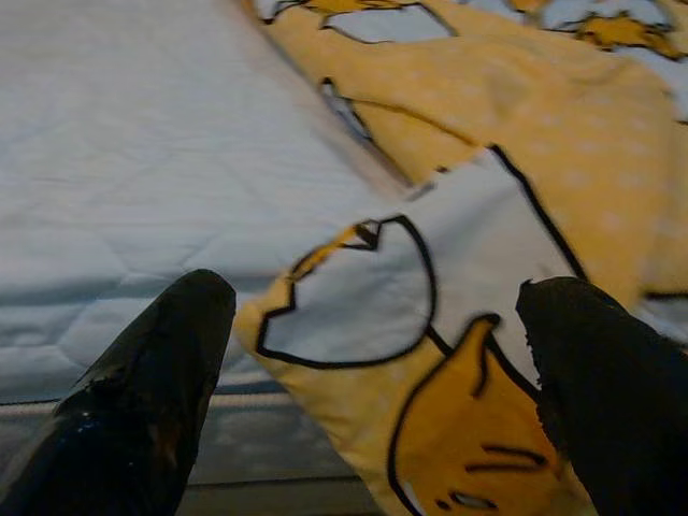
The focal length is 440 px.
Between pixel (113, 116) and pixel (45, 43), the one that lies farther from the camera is pixel (45, 43).
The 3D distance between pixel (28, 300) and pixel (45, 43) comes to 13 in.
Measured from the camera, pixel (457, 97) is 12 in away.
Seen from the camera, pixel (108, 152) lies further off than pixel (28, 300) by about 3 in.
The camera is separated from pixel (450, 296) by 10 in.
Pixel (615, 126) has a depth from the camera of 11 in.
